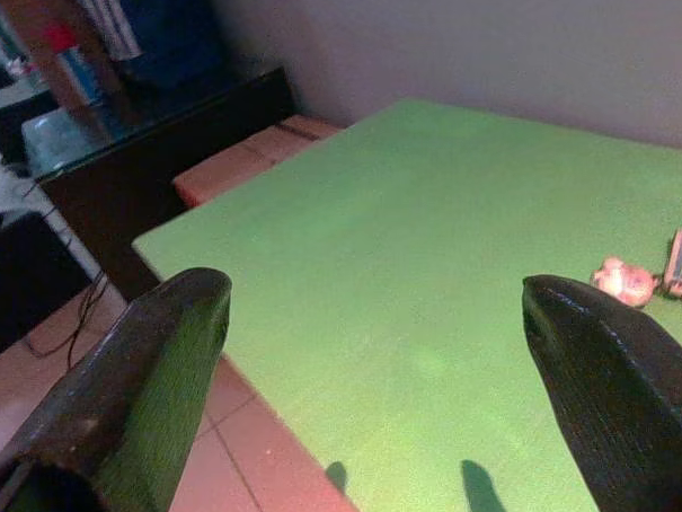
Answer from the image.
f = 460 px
Please tell me the depth of the spot at pixel (587,264) as seen from the camera. In m, please. Digits only.
0.342

I want to know how far the keys at (640,275) is from the camera. In m, please. Digits only.
0.295

What distance is the spot at pixel (247,332) from the camera at, in m? Digits only.
0.359

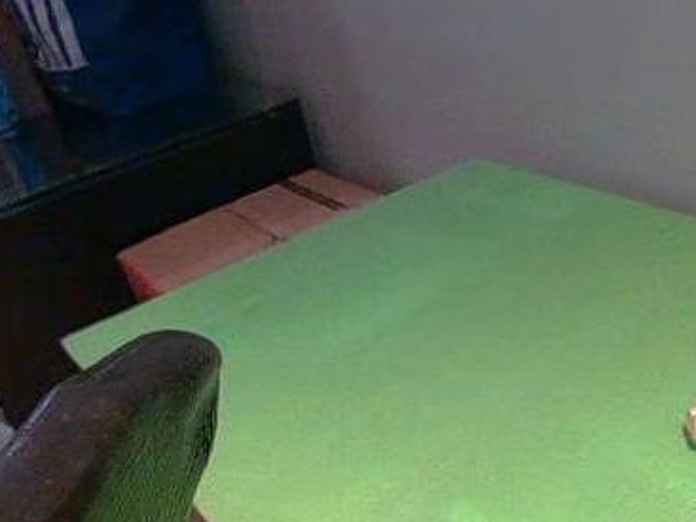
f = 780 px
Please tell me the depth of the spot at pixel (558,464) as seen from the camera. In m, please. Digits only.
0.392

I want to know how far the spot at pixel (556,426) is from the camera. In m, please. Digits only.
0.416

What distance is the spot at pixel (275,143) from the camera at, in m? Digits only.
1.027

